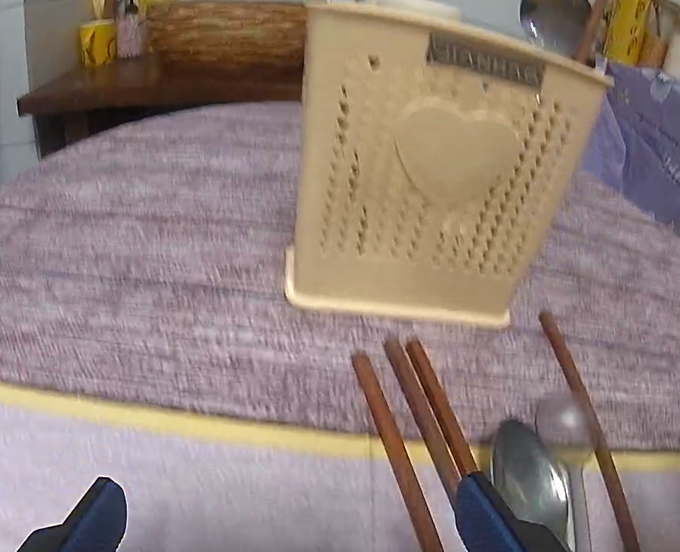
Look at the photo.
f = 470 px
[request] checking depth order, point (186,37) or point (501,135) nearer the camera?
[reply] point (501,135)
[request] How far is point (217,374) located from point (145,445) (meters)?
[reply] roughly 0.048 m
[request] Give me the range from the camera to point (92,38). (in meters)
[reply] roughly 0.837 m
